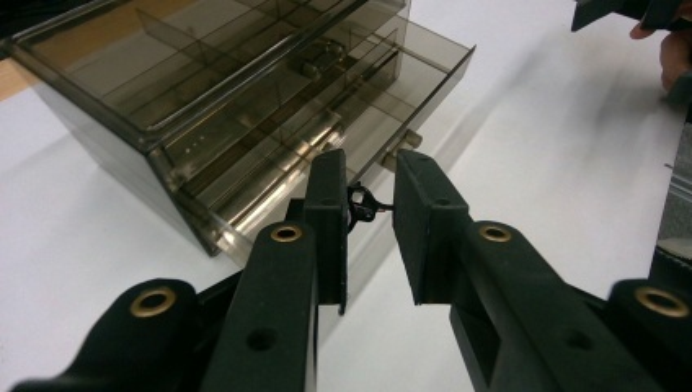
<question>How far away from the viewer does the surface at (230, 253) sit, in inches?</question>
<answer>7.8 inches</answer>
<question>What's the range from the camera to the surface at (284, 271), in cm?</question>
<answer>6.6 centimetres</answer>
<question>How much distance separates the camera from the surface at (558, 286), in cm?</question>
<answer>6.1 centimetres</answer>
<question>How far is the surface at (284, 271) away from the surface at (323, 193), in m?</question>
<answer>0.028 metres</answer>
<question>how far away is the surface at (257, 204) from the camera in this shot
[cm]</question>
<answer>24.8 centimetres</answer>
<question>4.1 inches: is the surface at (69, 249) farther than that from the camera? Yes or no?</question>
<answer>yes</answer>
